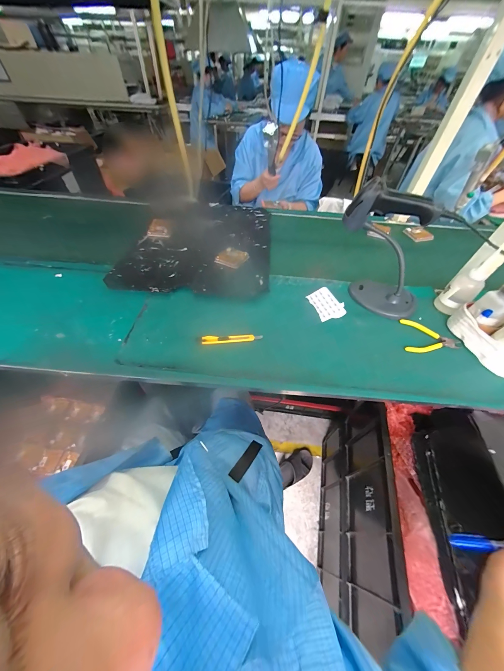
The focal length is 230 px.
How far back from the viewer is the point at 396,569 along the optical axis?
0.416 metres

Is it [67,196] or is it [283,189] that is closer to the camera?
[67,196]

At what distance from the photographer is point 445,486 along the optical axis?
1.529ft

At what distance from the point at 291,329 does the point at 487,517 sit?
0.486 meters

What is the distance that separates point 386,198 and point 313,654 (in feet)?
2.071

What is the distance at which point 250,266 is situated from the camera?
662 millimetres

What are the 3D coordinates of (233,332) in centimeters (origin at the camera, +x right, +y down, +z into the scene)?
(-4.2, -0.8, 51.6)

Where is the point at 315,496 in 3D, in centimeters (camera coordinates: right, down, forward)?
(28.1, 71.0, 100.3)

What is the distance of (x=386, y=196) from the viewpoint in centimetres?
46.3

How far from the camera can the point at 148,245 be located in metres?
0.738

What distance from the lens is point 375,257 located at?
758 mm

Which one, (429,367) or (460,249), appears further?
(460,249)

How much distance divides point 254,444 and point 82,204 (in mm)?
1111

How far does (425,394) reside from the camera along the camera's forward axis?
43.5 cm

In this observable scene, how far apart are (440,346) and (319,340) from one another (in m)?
0.266

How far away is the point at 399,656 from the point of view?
0.240m

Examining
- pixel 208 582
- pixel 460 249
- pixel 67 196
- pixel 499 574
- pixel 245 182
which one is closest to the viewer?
pixel 208 582

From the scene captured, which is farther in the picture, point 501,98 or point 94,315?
point 501,98

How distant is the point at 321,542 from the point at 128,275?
3.804 ft

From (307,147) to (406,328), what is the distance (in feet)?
3.463

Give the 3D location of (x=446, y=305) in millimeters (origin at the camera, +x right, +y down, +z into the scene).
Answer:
(486, -76, 568)

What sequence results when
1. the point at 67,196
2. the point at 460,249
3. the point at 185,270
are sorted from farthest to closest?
the point at 67,196 > the point at 460,249 > the point at 185,270

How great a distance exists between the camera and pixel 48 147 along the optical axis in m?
1.299
